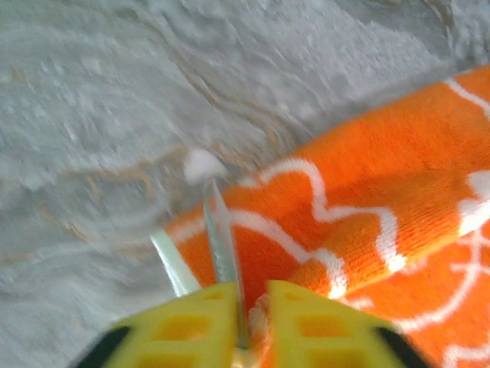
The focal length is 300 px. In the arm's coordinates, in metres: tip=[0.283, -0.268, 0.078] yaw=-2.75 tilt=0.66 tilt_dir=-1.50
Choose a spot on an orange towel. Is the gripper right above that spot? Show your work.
Orange towel: at (380, 195)
Going straight down, the gripper lands at: (238, 285)
Error right in the picture ≈ 0.065 m
Error up in the picture ≈ 0.036 m
Picture right, in the arm's axes = (cos(yaw), sin(yaw)) = (cos(-2.75), sin(-2.75)) = (-0.924, -0.382)
Picture up, in the arm's axes = (-sin(yaw), cos(yaw)) = (0.382, -0.924)
Move = error right · picture right + error up · picture up = 0.065 · (-0.924, -0.382) + 0.036 · (0.382, -0.924) = (-0.046, -0.058) m
Goal = tip + move = (0.283, -0.268) + (-0.046, -0.058) = (0.237, -0.326) m
Distance to move = √((-0.046)² + (-0.058)²) = 0.074 m
Lined up (within 0.02 m)? 0.074 ≥ 0.02, so no
